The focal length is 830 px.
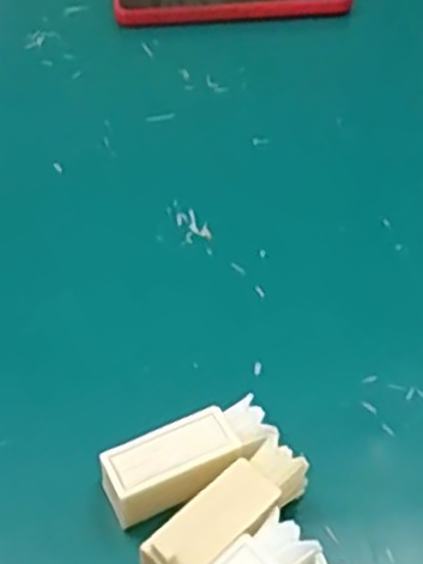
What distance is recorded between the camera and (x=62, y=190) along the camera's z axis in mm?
427

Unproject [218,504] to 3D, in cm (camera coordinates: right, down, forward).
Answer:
(0.2, 7.3, 28.0)

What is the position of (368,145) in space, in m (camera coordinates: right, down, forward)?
(0.087, -0.076, 0.457)

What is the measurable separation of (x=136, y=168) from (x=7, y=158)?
7.1cm

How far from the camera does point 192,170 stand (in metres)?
0.437

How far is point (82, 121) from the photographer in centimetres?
46.3

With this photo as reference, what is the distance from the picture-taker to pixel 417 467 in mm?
314

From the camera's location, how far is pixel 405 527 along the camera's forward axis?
29.7 cm

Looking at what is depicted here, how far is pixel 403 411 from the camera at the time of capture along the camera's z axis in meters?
0.330

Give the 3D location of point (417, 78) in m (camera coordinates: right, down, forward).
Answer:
(0.127, -0.127, 0.509)

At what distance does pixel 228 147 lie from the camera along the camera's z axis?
0.450 meters

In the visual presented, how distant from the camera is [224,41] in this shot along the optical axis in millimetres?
540

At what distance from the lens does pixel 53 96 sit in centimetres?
48.6
